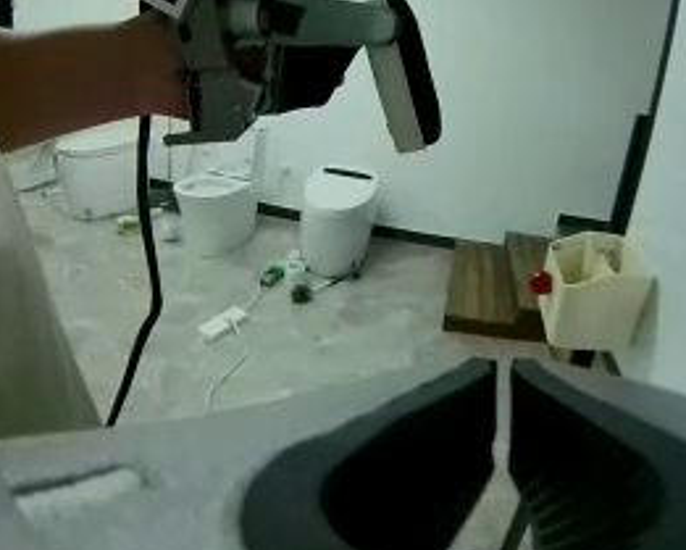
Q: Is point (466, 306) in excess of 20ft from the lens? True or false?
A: false
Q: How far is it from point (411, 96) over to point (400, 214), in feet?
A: 8.3ft
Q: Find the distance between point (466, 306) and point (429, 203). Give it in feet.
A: 3.1ft
